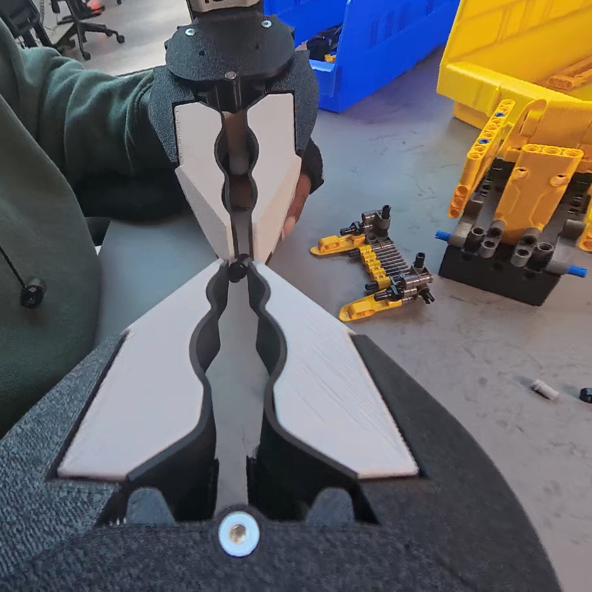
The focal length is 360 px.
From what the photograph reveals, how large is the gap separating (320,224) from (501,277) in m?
0.127

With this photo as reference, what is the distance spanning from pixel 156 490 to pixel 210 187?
5.63 inches

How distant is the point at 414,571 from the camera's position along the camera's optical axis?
0.051 meters

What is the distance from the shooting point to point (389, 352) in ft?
0.724

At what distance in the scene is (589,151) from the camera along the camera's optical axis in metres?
0.250

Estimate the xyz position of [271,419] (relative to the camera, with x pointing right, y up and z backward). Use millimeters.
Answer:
(-6, -25, -73)

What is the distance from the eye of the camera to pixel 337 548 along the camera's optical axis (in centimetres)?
5.1

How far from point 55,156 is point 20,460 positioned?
36.1 centimetres

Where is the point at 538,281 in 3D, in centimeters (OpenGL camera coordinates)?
(12.9, 0.8, -22.2)

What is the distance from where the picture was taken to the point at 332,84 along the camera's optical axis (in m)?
0.373

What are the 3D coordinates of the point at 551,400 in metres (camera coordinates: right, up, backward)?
(0.122, -0.052, -0.199)

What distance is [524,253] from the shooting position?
222mm

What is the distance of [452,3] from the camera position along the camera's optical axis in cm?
43.8

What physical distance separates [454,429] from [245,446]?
0.450 feet

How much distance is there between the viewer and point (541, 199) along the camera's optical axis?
0.207 metres

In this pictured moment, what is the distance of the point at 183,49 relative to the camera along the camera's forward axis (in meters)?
0.198

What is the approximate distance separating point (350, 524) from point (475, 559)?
0.058ft

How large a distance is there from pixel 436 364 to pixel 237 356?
114 millimetres
